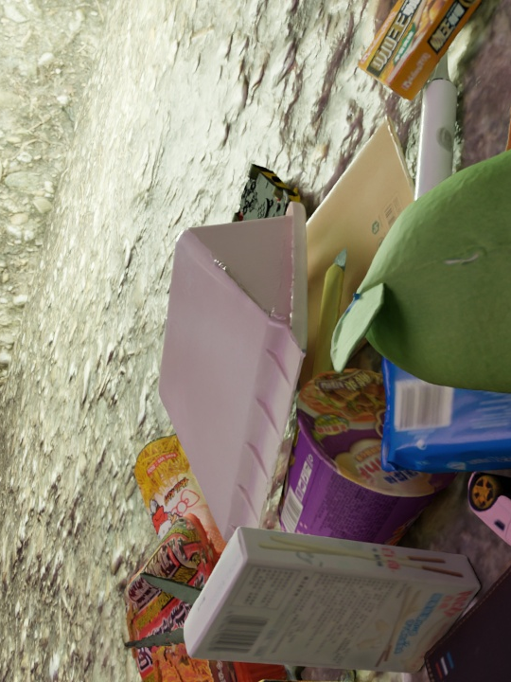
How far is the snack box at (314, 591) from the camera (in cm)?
50.8
